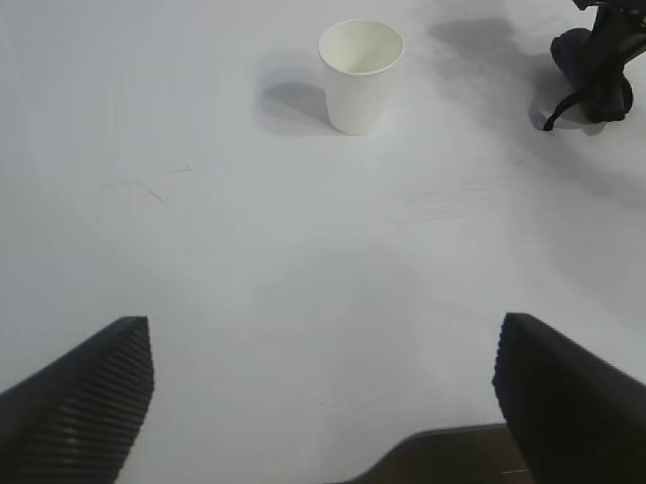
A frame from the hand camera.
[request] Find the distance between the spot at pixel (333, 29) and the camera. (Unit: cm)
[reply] The depth is 45.9 cm.
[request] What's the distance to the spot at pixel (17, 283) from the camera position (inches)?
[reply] Approximately 16.1 in.
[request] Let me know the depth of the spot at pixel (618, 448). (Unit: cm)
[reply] Roughly 8.0 cm.
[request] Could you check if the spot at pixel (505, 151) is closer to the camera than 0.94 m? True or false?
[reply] true
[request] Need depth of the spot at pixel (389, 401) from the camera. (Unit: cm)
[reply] 35.7 cm or so.
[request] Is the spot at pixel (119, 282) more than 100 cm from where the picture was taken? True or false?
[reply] false
